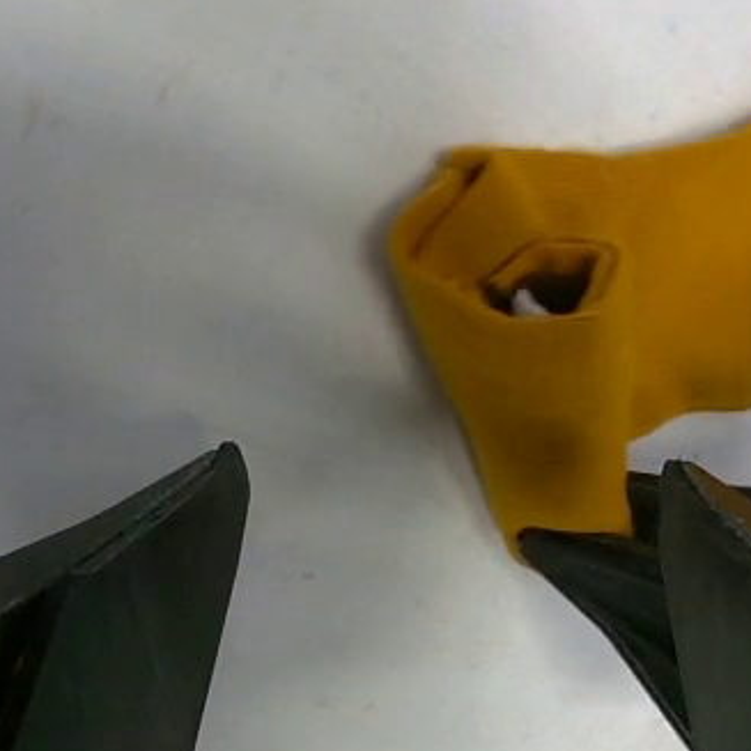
1. Give the along-axis distance from the fingertip plane to the mustard sock near (710, 272). [centimetres]
Approx. 9.1 centimetres
2. Before grasping the mustard sock near (710, 272), does the gripper need to go left? Answer yes or no.
No
